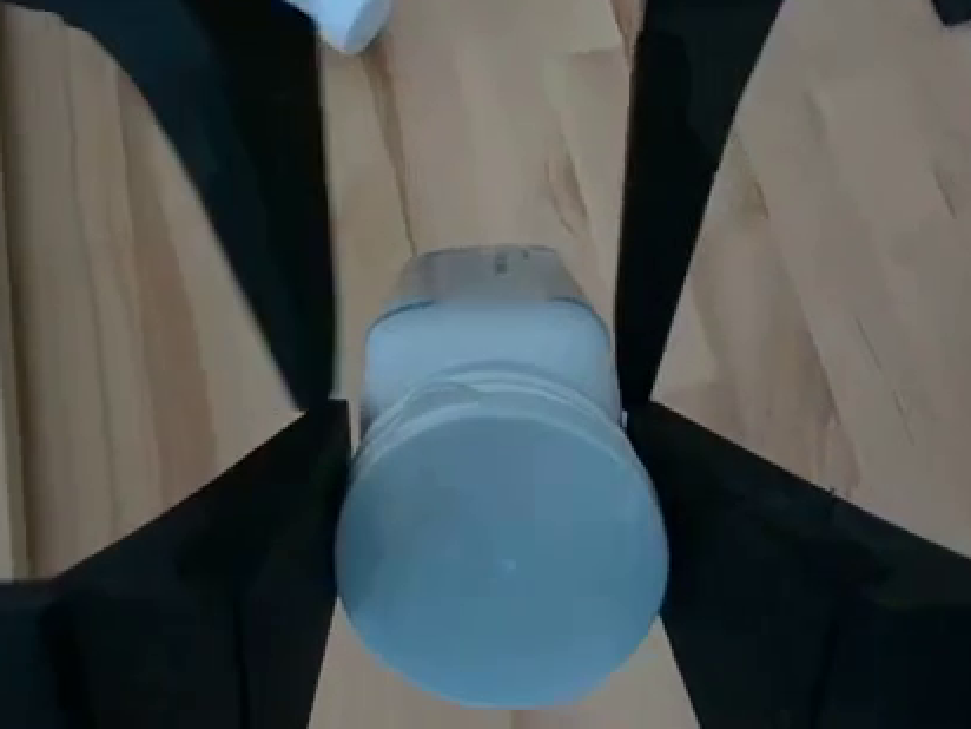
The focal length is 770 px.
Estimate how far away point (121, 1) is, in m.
0.100
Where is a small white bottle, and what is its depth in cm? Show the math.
Location: (503, 541)
Endpoints: (352, 478), (649, 478)
Apparent span = 649 − 352 = 297 px
True span ≈ 3.2 cm
Depth = focal length × true span ÷ apparent span = 770 × 3.2 ÷ 297 = 8.3 cm
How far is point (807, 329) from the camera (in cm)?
37.6
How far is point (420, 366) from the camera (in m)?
0.100
